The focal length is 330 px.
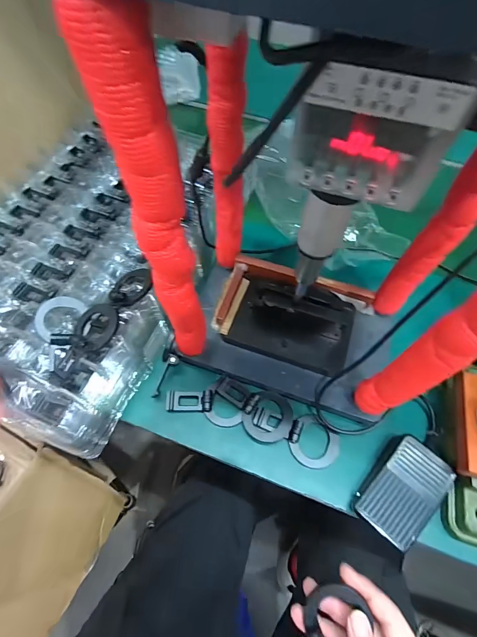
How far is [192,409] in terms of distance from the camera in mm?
394

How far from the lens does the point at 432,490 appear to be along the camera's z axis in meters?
0.332

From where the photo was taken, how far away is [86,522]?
0.548m

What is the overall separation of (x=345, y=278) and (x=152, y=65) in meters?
0.380

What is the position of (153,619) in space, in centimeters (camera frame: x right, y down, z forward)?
(-10.4, 36.6, 40.2)

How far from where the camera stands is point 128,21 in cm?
12.0

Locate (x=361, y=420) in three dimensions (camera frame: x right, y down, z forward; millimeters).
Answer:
(139, 115, 371)

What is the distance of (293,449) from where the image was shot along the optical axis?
1.219 ft

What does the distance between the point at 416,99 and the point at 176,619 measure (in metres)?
0.557

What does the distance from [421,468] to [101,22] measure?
16.39 inches

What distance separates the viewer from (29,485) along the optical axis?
0.499 m

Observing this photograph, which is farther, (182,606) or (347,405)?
(182,606)

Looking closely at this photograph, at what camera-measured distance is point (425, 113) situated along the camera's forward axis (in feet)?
0.429

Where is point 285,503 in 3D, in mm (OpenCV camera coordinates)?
(131, 518, 922)

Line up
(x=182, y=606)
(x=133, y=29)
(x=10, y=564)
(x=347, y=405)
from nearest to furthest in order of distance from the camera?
(x=133, y=29)
(x=347, y=405)
(x=182, y=606)
(x=10, y=564)

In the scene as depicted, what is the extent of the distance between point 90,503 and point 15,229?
0.451m

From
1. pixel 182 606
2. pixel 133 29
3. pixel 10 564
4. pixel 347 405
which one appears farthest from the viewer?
pixel 10 564

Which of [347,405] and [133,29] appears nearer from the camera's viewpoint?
[133,29]

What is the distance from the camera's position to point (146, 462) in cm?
100.5

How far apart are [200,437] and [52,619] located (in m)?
0.397

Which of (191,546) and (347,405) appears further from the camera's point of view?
(191,546)

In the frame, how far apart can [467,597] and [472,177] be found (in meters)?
1.163

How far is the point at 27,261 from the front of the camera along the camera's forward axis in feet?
1.460
